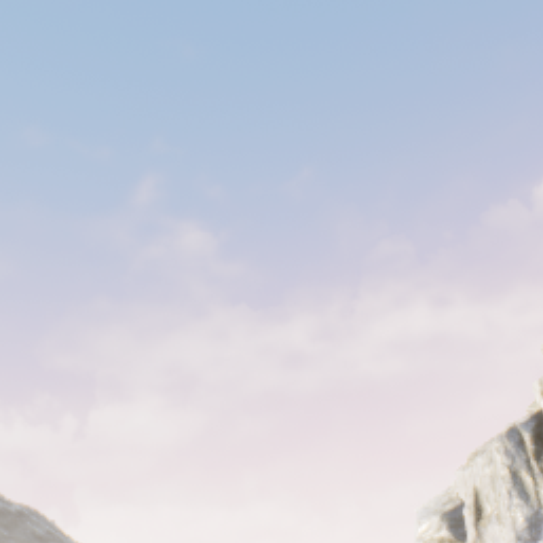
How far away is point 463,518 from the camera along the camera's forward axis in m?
37.8

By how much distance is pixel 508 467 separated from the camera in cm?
3204

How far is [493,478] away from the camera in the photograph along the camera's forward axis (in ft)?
110

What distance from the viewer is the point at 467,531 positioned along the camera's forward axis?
1397 inches
